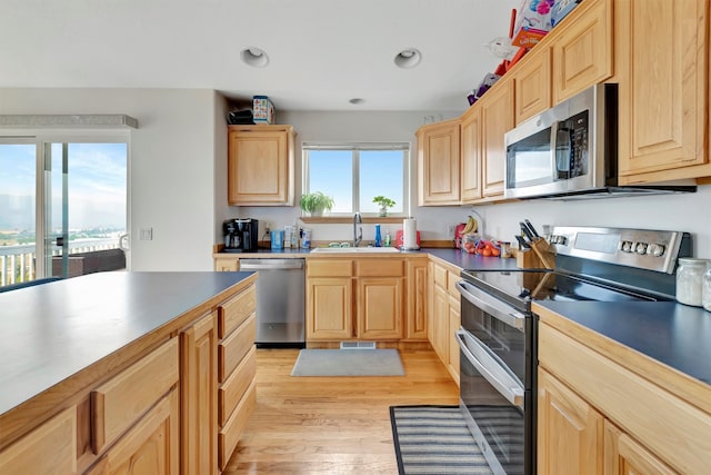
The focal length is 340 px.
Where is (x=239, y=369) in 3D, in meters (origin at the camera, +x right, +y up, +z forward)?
(-0.57, -0.64, 1.65)

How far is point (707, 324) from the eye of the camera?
923 millimetres

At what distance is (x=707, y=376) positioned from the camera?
62 cm

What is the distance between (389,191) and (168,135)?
2.19 m

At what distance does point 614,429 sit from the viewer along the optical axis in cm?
81

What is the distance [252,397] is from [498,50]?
2585 mm

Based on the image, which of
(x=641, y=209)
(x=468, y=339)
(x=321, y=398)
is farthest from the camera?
(x=321, y=398)

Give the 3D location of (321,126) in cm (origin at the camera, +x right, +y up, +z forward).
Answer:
(-36, 119, 362)

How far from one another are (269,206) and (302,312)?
1.16 m

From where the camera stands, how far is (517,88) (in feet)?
6.43

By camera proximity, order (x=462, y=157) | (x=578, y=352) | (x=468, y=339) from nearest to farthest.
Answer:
(x=578, y=352) → (x=468, y=339) → (x=462, y=157)

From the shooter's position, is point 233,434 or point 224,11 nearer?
point 233,434

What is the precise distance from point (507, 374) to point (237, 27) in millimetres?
2789

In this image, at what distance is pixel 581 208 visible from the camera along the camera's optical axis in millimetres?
1884

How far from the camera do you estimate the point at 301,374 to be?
2561 millimetres

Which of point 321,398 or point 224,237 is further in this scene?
point 224,237

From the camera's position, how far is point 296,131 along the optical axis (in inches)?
141

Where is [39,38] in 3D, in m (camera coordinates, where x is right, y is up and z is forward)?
(-2.39, 1.50, 2.56)

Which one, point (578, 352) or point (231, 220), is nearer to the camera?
point (578, 352)

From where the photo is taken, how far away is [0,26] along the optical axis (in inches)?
97.8

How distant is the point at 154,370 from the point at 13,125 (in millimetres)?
3344

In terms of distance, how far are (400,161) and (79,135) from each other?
3074mm

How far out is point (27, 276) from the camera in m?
3.11
